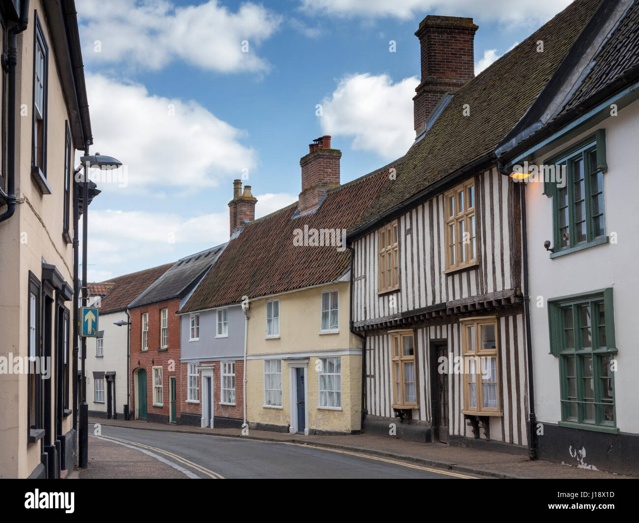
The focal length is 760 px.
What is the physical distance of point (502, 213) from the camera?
14844 mm

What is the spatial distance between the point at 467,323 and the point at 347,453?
4146 millimetres

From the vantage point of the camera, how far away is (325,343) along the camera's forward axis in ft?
79.8

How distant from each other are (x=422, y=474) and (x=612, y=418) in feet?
10.5

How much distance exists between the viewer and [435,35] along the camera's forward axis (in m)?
23.0

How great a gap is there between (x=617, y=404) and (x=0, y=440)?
839 centimetres

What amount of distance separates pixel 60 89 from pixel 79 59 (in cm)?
67

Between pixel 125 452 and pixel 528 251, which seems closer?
pixel 528 251

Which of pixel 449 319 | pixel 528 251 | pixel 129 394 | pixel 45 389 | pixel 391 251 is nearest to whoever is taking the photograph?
pixel 45 389

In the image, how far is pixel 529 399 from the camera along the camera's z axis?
1386 cm

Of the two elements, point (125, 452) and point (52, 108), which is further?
point (125, 452)

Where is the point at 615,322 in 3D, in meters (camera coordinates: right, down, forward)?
(4.42, 0.91, 11.32)

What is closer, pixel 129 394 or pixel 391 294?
pixel 391 294

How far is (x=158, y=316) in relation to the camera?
1499 inches

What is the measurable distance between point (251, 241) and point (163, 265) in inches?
511

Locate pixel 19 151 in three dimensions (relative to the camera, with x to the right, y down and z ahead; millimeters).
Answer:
(-3080, -1127, 7793)

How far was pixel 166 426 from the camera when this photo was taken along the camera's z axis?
110 ft

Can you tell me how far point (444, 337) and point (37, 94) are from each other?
11215mm

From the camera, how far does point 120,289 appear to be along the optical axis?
47.0m

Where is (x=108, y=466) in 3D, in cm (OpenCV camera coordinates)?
(-396, 386, 1425)

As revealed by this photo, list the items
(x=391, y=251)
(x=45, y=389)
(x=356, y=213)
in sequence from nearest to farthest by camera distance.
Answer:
(x=45, y=389) < (x=391, y=251) < (x=356, y=213)

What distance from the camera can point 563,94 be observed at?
1380cm

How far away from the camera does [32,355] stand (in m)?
8.59
